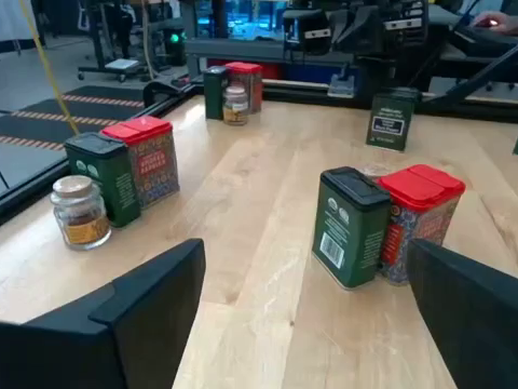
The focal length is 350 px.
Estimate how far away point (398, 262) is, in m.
0.28
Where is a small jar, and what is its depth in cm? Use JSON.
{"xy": [76, 196], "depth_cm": 29.4}
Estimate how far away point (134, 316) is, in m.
0.06
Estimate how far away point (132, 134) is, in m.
0.34
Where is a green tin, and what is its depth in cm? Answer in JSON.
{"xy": [353, 205], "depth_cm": 25.1}
